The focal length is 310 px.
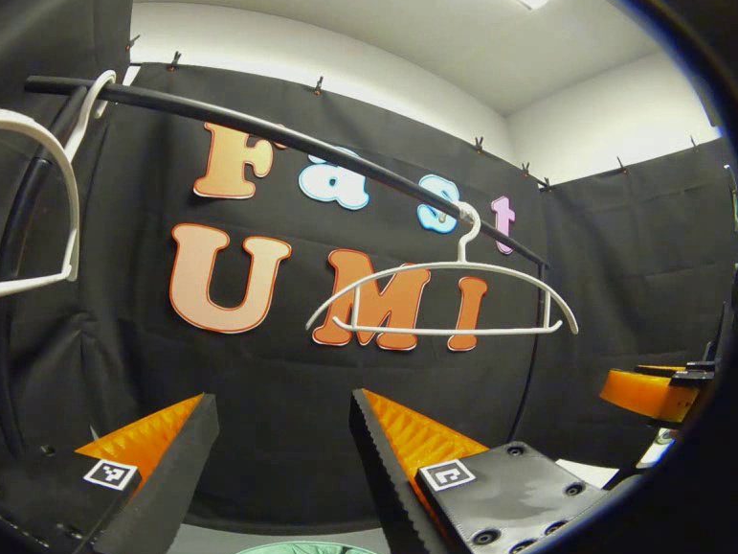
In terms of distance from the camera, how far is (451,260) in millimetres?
1067

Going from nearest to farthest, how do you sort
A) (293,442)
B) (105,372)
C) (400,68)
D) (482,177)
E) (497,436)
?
(105,372) < (293,442) < (497,436) < (482,177) < (400,68)

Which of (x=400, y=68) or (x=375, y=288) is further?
(x=400, y=68)

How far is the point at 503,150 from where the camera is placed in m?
2.377

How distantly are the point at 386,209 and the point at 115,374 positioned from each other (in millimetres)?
1018

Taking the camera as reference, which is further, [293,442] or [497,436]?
[497,436]

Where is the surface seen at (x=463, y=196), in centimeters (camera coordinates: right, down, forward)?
(40.5, -36.0, 118.5)

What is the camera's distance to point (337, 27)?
1546 millimetres

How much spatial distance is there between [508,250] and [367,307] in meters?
0.739

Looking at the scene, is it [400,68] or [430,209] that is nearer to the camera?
[430,209]

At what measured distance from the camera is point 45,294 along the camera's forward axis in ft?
1.252

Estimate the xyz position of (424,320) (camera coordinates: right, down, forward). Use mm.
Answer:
(183, 157, 970)

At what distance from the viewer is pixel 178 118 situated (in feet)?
2.278

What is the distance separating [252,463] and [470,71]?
3135 millimetres

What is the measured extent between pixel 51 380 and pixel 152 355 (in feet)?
1.013

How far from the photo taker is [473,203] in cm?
120.5

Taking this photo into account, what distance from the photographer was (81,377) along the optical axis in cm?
49.8

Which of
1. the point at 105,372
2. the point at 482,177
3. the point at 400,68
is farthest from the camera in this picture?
the point at 400,68

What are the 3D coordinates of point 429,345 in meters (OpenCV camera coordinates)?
(0.202, 0.246, 0.955)

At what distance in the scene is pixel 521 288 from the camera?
123.4cm

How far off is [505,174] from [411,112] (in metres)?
0.857

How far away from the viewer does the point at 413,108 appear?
5.891 ft

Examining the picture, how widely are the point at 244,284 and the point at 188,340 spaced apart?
23.3cm
